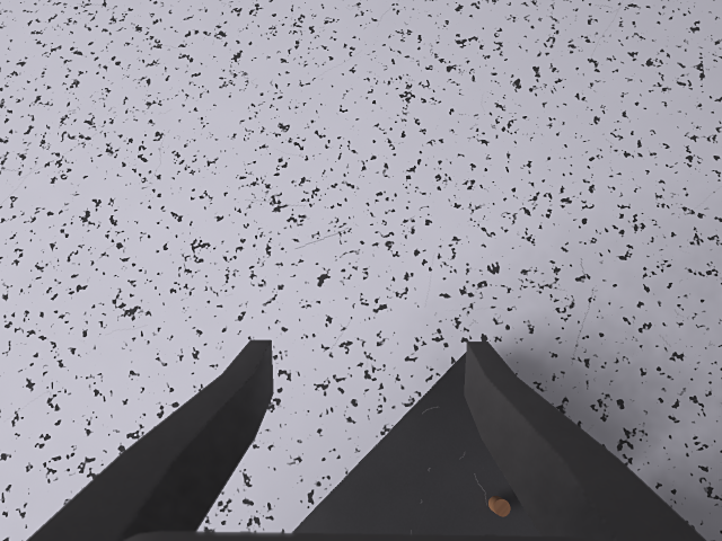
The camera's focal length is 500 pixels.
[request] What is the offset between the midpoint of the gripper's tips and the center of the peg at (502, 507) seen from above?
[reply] 7cm
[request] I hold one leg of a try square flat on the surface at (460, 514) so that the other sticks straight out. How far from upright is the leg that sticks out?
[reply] 0 degrees
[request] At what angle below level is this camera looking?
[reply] 72 degrees
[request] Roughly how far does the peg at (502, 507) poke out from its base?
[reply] 1cm
